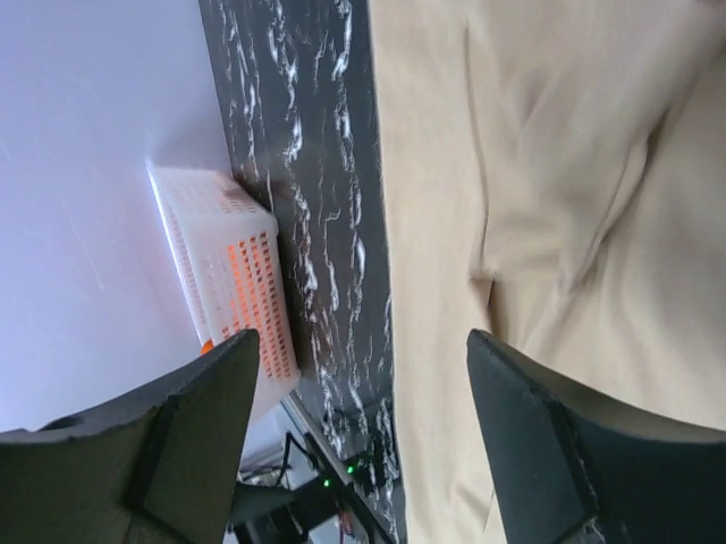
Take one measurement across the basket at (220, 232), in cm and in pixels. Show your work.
True size: about 33.2 cm
Opposite edges: (203, 170), (274, 403)
Size in the image = sqrt((274 - 203)^2 + (403 - 170)^2) = 244 px
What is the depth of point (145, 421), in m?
0.074
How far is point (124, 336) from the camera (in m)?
0.707
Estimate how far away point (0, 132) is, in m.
0.513
